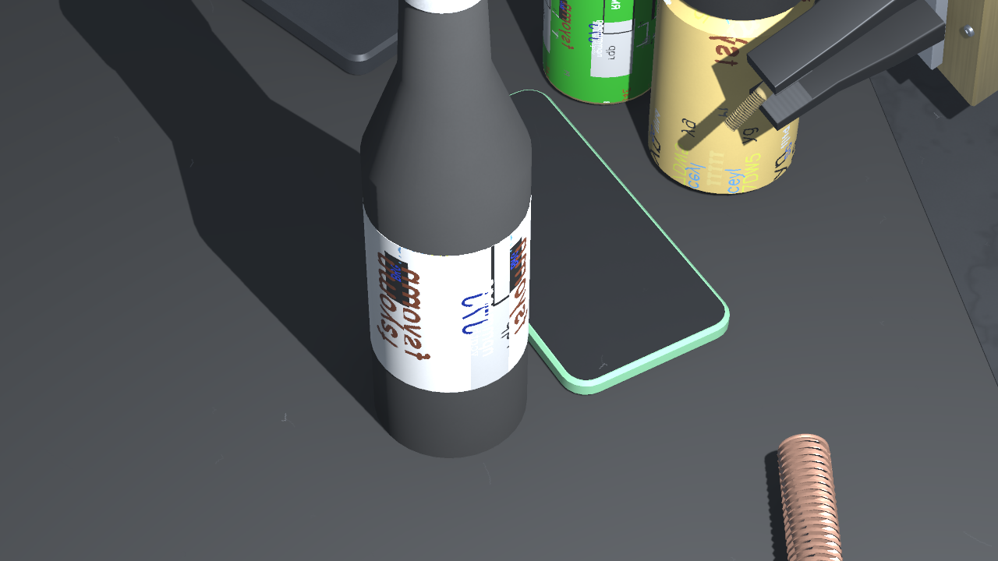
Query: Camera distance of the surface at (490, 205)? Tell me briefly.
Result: 805 mm or so.
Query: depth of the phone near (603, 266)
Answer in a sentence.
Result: It's 959 mm away.
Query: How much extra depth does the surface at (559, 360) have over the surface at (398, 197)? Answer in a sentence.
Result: The surface at (559, 360) sits 123 mm further back.
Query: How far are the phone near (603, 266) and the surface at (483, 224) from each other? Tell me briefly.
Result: 157 mm or so.
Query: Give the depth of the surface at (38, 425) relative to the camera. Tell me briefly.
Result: Depth: 913 mm.
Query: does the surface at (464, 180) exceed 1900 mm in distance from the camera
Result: No
